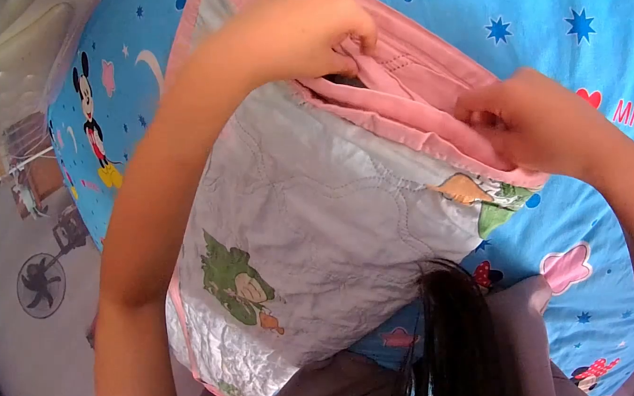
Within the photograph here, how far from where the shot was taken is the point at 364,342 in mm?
530

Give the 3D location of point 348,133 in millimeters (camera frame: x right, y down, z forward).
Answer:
(25, -51, 226)

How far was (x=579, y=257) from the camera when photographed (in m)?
0.250

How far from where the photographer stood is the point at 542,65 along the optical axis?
0.172 meters

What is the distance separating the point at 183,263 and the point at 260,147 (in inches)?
15.19

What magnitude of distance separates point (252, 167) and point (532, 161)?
27.6 cm

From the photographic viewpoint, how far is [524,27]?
16.4 cm

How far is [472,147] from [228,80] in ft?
0.561

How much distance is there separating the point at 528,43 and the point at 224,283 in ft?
1.887

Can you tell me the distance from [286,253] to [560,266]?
36.9cm

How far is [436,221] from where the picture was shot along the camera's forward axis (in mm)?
269

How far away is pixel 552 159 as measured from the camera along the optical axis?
13.2 cm

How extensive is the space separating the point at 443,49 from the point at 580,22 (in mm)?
133

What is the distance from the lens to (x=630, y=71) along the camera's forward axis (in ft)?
0.405

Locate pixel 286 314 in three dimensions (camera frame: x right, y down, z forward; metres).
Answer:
(-0.062, 0.205, 0.490)

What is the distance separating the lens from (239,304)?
1.793 ft

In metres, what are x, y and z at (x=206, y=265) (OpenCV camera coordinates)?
(-0.214, 0.128, 0.517)

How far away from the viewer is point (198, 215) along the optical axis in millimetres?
432
